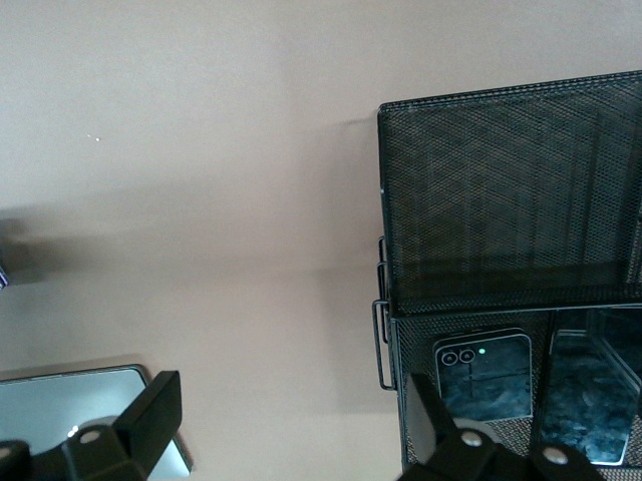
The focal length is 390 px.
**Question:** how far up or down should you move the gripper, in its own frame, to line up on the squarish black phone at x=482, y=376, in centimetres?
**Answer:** It's 6.1 cm down.

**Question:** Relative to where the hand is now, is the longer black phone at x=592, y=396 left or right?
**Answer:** I'd say right.

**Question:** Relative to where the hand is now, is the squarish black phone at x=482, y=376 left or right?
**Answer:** I'd say right.

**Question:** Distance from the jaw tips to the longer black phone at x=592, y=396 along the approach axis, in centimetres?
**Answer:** It's 12.7 cm.

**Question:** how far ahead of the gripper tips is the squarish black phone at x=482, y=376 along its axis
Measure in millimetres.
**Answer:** About 131 mm.

